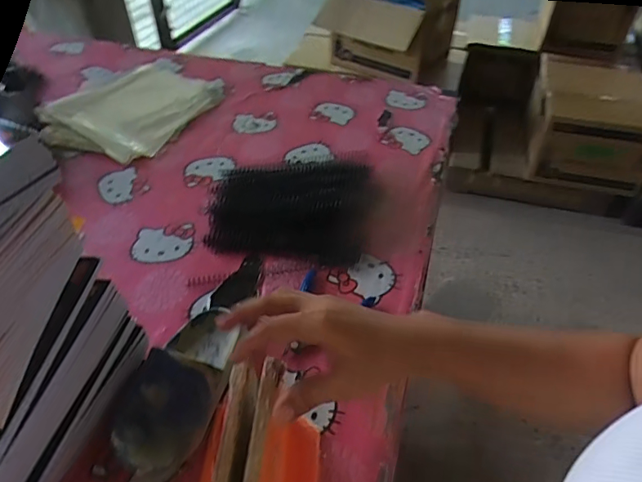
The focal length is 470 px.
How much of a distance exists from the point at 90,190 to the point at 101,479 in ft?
1.404

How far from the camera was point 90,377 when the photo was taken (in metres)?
0.422

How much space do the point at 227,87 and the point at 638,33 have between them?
2.145 metres

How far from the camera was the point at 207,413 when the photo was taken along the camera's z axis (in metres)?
0.439

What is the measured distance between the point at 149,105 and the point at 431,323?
0.698m

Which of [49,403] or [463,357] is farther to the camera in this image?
[49,403]

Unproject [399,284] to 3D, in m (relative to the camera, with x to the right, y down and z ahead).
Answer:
(0.097, 0.054, 0.578)

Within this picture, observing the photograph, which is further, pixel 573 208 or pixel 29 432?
pixel 573 208

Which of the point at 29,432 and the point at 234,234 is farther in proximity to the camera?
the point at 234,234

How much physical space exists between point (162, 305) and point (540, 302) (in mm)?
1516

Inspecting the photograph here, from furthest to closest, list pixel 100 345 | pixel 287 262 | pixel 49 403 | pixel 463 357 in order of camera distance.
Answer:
pixel 287 262, pixel 100 345, pixel 49 403, pixel 463 357

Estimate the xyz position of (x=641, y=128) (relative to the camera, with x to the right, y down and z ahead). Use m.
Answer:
(1.213, -0.425, 1.784)

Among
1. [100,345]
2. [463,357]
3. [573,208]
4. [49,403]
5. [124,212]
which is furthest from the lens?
[573,208]

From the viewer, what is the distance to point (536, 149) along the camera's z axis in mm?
1807

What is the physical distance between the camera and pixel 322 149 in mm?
773

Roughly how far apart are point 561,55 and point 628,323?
3.356 ft

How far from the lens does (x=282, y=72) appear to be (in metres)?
0.996

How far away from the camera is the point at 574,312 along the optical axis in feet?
5.476

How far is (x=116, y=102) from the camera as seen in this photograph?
0.839 metres

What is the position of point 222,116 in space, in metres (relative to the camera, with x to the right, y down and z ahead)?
(-0.174, -0.221, 0.835)

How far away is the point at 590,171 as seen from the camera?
1811 mm

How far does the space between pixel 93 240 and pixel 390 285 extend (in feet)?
1.274

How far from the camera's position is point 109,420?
0.437 m
